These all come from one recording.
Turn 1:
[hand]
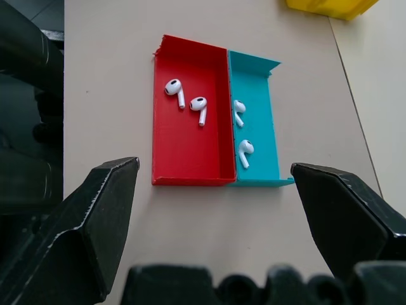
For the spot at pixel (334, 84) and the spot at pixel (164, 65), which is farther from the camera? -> The spot at pixel (334, 84), I'd say.
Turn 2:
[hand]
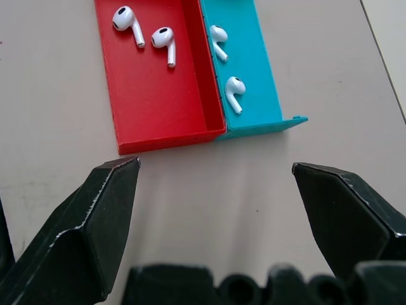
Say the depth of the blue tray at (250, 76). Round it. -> 8 inches from the camera.
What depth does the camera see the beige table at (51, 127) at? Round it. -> I'd estimate 6 inches.
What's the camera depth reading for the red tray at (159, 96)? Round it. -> 7 inches, roughly.
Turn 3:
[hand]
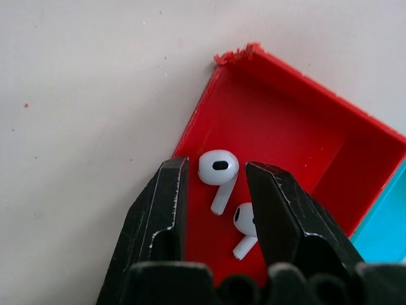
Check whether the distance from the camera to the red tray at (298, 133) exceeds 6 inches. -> No
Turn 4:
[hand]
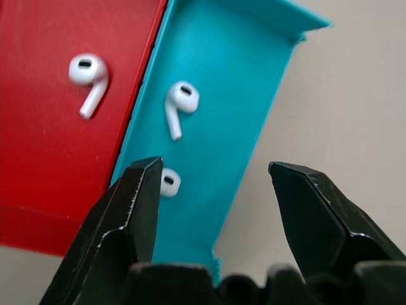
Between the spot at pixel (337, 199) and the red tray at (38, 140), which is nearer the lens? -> Going with the spot at pixel (337, 199).
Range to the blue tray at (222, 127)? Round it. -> Roughly 5 inches.
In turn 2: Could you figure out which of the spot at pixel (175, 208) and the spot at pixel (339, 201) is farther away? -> The spot at pixel (175, 208) is the more distant one.
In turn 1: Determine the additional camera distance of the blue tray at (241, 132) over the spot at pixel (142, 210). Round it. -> Roughly 2 inches.
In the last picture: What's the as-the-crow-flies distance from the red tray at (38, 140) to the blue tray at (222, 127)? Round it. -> Approximately 4 inches.
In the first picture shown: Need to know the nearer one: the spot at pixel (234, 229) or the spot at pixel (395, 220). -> the spot at pixel (395, 220)
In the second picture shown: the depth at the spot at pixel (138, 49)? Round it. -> The depth is 7 inches.
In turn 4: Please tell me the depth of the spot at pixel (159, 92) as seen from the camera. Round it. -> Looks like 5 inches.
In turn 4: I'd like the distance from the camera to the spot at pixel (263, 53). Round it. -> 5 inches, roughly.
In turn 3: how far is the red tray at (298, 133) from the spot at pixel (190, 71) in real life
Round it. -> Straight line: 2 inches.
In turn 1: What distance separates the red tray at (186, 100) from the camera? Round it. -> The red tray at (186, 100) sits about 10 inches away.
